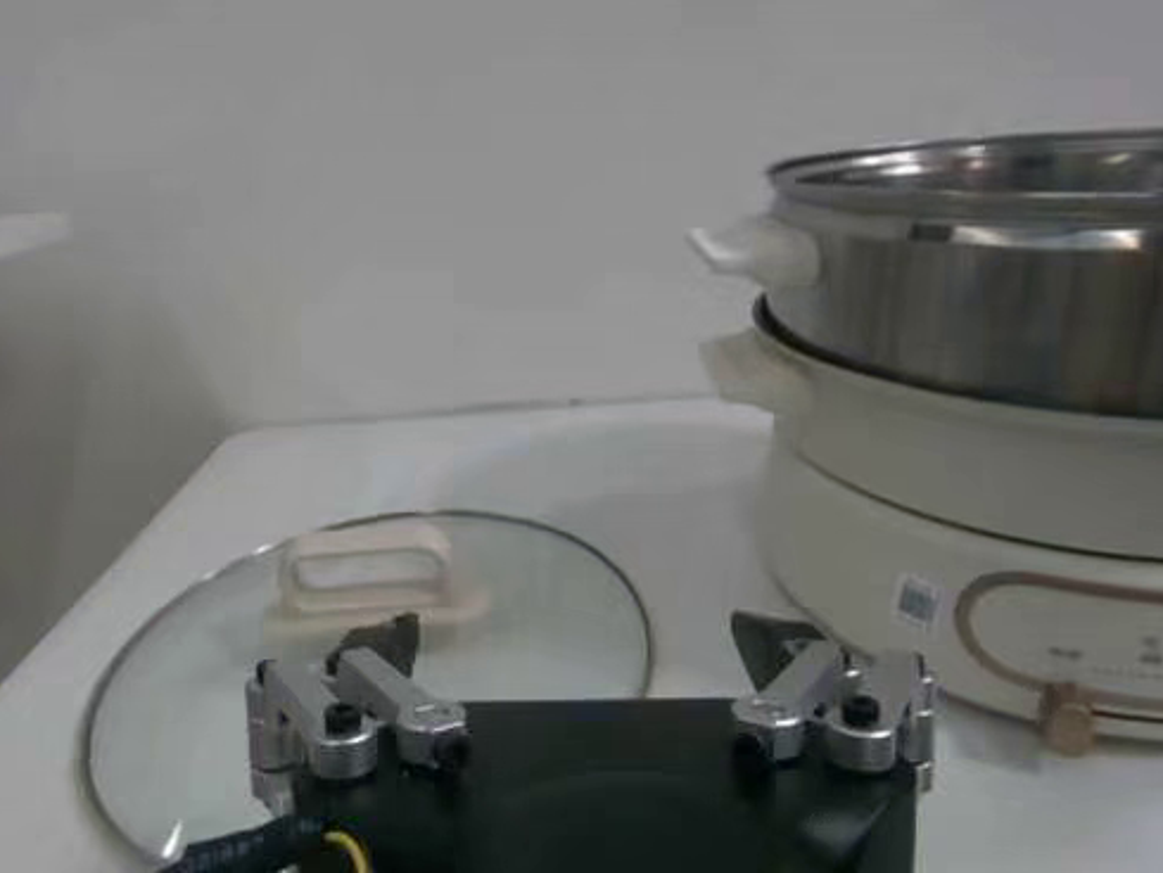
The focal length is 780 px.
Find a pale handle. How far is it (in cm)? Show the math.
Position in the image: (758, 250)
Opposite edges: (698, 252), (817, 252)
Apparent size = 817 - 698 = 119 px
True size ≈ 5.0 cm
Depth = focal length × true size / apparent size = 780 × 5.0 / 119 = 32.8 cm
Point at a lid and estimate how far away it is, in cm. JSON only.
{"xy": [547, 641], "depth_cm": 40.7}
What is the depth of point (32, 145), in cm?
61.8
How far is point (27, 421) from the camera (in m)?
0.709
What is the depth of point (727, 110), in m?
0.615
